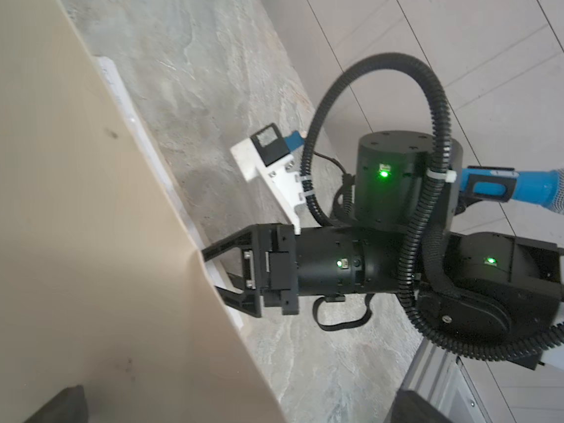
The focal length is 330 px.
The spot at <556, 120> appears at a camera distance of 507 mm.
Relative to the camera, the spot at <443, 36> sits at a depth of 550 mm.
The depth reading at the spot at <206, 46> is 457 mm.
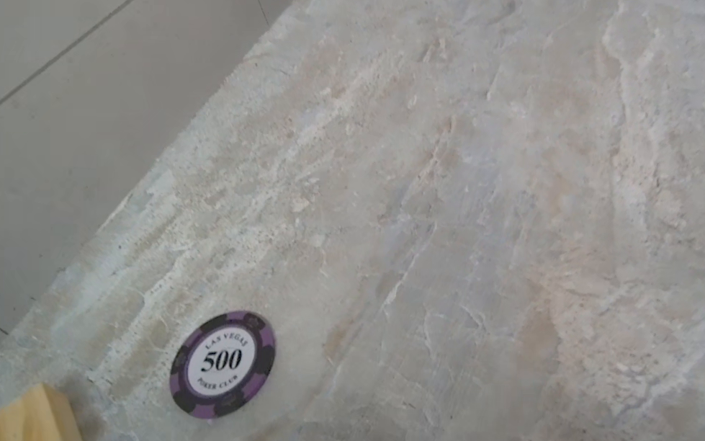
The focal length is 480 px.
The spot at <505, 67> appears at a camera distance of 273 mm.
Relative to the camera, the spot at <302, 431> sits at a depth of 172 mm.
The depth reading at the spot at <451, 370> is 169 mm.
